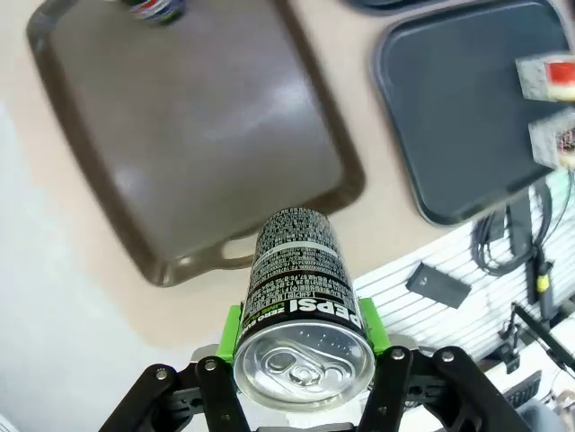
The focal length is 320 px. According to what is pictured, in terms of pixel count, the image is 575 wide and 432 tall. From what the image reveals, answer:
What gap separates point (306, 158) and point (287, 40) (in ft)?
0.430

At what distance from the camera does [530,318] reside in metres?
0.527

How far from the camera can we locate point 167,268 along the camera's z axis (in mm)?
387

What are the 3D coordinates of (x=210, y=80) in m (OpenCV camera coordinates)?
(-0.088, -0.160, 0.308)

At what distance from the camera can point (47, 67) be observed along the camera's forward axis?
264 millimetres

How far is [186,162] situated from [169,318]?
0.737ft

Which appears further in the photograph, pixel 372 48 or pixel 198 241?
pixel 198 241

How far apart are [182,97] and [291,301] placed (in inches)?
11.30

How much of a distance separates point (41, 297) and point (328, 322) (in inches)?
21.53

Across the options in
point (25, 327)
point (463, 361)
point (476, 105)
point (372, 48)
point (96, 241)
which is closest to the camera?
point (463, 361)

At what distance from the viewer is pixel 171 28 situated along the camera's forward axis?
0.917ft

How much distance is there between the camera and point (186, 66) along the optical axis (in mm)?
299

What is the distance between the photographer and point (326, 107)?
0.328 meters

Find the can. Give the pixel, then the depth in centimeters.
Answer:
(302, 296), 11.3 centimeters

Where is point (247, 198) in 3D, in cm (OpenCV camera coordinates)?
(-5.3, -3.9, 36.5)

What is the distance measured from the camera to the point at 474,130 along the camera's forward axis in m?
0.353

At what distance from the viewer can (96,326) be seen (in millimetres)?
459

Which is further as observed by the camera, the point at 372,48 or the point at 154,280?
the point at 154,280
